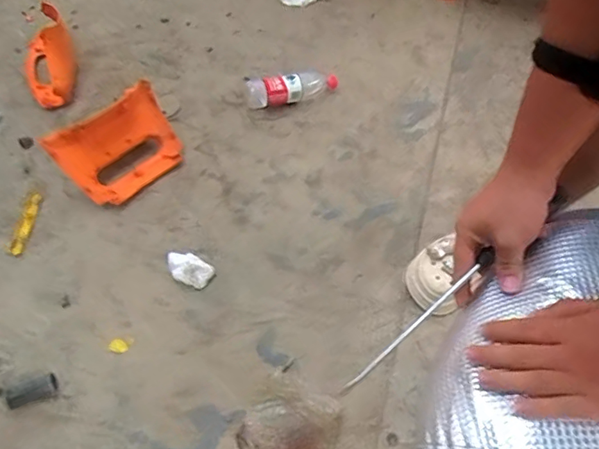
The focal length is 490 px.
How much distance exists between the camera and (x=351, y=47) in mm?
1283

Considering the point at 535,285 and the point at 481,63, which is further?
the point at 481,63

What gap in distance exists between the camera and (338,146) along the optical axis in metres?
1.09

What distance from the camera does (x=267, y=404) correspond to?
2.553 feet

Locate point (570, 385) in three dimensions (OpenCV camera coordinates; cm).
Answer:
(21.7, 12.8, 39.2)

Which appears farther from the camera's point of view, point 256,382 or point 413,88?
point 413,88

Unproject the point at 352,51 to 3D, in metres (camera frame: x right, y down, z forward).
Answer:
(0.138, -0.450, 1.277)

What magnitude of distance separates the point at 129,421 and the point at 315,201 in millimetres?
526

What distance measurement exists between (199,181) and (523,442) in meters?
0.80

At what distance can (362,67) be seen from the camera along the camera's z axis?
4.060ft

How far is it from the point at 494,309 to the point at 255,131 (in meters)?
0.76

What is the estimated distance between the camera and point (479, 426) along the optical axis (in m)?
0.42

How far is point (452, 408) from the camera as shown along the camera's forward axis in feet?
1.46

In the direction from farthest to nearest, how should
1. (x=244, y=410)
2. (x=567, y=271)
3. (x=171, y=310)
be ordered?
(x=171, y=310) > (x=244, y=410) > (x=567, y=271)

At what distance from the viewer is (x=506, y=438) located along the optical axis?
15.80 inches

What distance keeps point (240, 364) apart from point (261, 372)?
40mm

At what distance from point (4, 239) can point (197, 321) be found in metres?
0.43

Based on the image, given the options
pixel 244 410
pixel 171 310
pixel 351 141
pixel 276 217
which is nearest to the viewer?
pixel 244 410

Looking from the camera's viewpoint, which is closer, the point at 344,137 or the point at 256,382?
the point at 256,382

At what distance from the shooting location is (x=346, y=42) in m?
1.30

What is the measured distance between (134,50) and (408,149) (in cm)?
73.8

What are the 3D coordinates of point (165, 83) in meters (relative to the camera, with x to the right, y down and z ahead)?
(-0.334, -0.350, 1.219)

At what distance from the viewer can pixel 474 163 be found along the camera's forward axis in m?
1.08
